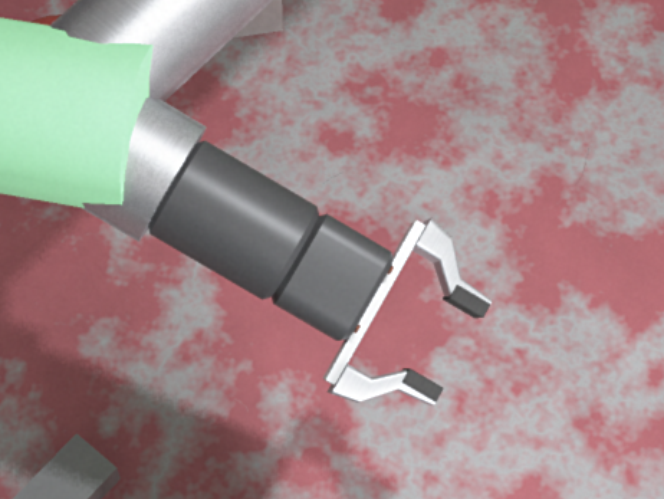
Operator: What's the camera's distance to the point at [74, 214]?
Robot: Looks like 1096 mm.
Operator: What's the camera's distance to the point at [184, 144]?
Robot: Looks like 769 mm.
Operator: What's the camera's distance to the point at [214, 317]?
Robot: Looks like 1061 mm.
Operator: What's the camera's distance to the point at [653, 246]?
Robot: Looks like 1089 mm.
Operator: What's the camera's distance to the point at [316, 383]?
Robot: Looks like 1040 mm.
Operator: What's the camera's distance to the point at [0, 452]?
Robot: Looks like 1015 mm.
Operator: How far off is the point at [273, 5] from whoever took this picture?
Robot: Roughly 1139 mm.
